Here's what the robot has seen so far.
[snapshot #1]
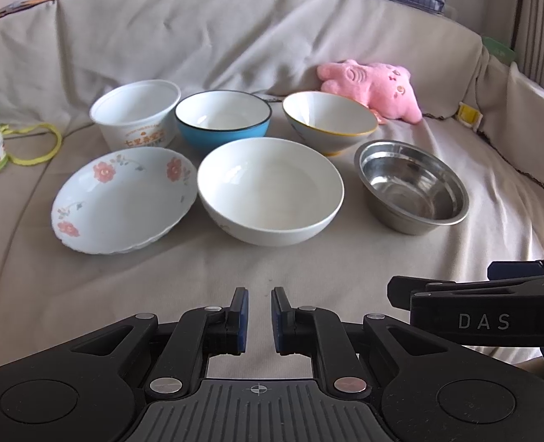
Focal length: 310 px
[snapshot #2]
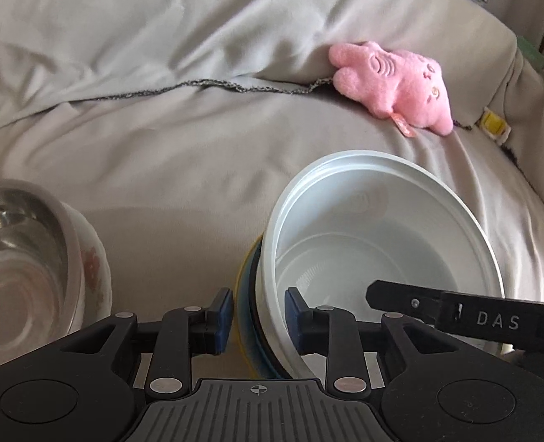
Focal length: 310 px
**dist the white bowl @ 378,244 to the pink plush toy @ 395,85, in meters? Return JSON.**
{"value_m": 0.364}

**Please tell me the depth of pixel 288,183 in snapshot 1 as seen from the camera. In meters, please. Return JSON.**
{"value_m": 0.397}

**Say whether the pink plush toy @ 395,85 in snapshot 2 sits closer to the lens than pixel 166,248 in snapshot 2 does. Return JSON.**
{"value": false}

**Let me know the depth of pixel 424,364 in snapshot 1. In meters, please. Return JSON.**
{"value_m": 0.065}

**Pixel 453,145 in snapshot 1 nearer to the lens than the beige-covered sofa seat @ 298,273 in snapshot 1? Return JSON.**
{"value": false}

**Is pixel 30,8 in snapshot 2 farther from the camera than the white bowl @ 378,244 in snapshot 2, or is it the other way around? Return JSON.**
{"value": "pixel 30,8 in snapshot 2"}

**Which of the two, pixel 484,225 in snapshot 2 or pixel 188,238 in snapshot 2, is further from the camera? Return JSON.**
{"value": "pixel 484,225 in snapshot 2"}

